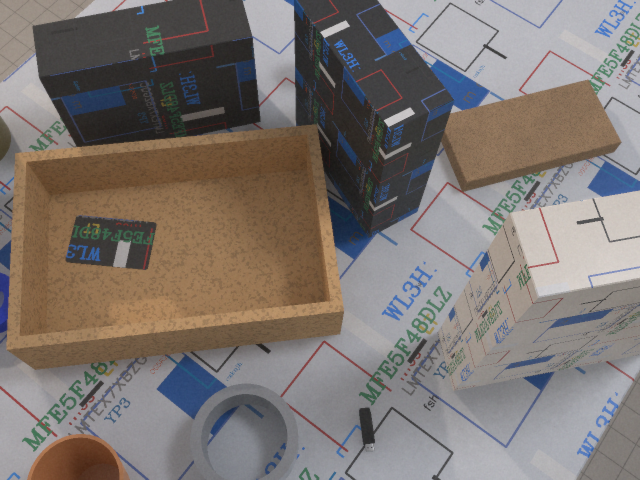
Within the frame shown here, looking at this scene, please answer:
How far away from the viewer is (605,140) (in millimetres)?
800

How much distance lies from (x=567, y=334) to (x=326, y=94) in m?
0.300

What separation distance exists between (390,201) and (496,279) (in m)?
0.207

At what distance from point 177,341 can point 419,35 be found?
470 mm

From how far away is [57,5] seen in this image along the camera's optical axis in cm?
176.4

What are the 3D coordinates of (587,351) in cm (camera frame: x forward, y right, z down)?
(65.5, 24.1, 10.0)

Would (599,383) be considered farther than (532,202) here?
No

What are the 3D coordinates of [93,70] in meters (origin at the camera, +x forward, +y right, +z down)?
(0.677, -0.211, -0.158)

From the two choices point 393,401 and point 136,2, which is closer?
point 393,401

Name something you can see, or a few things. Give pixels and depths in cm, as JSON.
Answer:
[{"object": "box", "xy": [150, 71], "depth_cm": 69.9}]

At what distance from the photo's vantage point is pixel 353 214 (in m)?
0.780

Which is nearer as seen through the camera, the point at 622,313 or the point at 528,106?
the point at 622,313

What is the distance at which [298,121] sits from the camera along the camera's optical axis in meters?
0.801

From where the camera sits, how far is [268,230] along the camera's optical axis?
770mm

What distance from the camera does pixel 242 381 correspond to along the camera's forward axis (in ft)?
2.325

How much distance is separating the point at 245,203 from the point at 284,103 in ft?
0.446

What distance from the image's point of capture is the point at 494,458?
685 millimetres

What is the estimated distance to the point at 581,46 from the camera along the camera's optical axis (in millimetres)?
880
